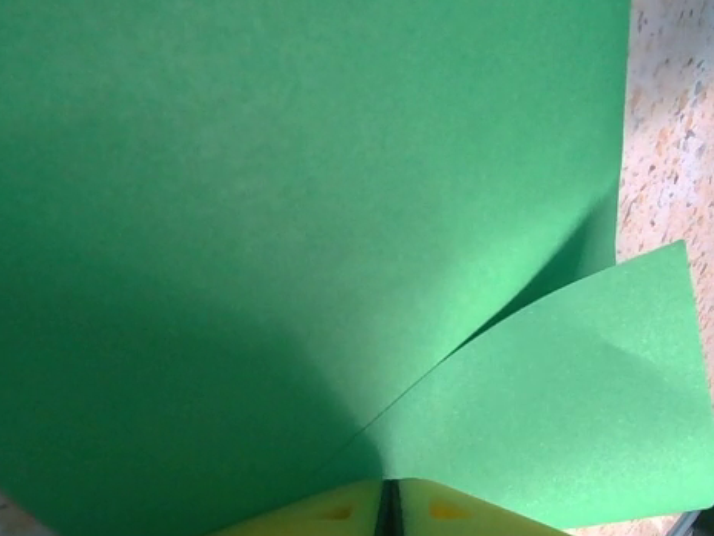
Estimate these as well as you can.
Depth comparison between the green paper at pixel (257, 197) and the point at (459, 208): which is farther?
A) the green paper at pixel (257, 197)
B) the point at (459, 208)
B

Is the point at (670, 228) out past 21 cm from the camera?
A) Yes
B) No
B

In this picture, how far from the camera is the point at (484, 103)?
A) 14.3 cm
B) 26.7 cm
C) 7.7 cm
C

